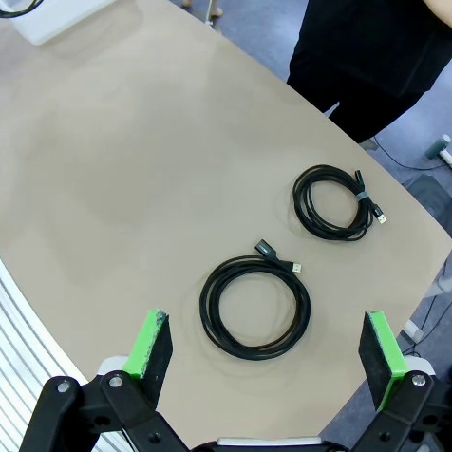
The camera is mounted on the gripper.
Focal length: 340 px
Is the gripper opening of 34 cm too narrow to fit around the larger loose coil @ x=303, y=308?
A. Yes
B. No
B

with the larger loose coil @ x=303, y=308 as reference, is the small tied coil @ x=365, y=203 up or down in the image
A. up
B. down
A

